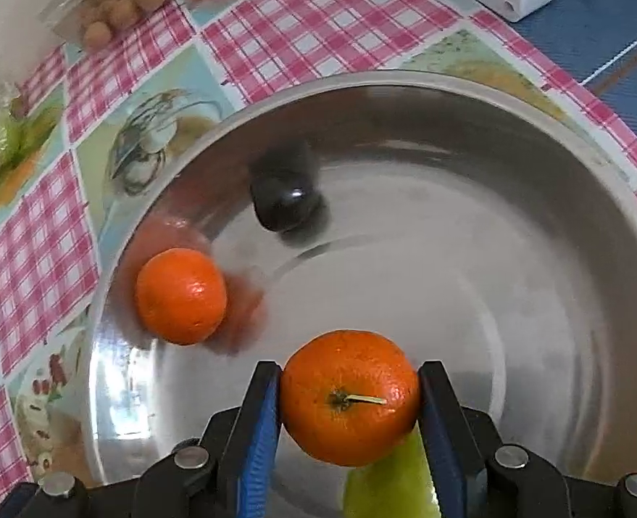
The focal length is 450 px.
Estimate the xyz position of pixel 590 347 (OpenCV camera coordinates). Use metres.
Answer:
(0.093, 0.031, 0.130)

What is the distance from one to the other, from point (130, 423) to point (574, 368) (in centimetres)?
18.2

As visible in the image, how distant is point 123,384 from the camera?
18.2 centimetres

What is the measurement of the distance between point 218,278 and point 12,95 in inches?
12.40

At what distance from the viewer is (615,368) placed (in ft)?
0.396

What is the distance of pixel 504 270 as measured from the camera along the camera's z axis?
0.154 metres

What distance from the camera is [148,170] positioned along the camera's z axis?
0.795ft

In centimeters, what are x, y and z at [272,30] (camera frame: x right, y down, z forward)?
(-2.9, -13.7, 24.1)

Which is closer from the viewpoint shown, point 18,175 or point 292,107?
point 292,107

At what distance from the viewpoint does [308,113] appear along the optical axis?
0.584 feet

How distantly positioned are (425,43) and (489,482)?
200mm

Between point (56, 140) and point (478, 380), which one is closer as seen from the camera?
point (478, 380)

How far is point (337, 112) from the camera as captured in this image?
0.577ft

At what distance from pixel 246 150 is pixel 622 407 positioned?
0.584 feet

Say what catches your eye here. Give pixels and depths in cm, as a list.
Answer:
- orange [348,397]: 10.1 cm
- pear [393,516]: 11.2 cm

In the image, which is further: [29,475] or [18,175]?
[18,175]

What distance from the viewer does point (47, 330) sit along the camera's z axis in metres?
0.238

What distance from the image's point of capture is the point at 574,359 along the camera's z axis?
5.25 inches
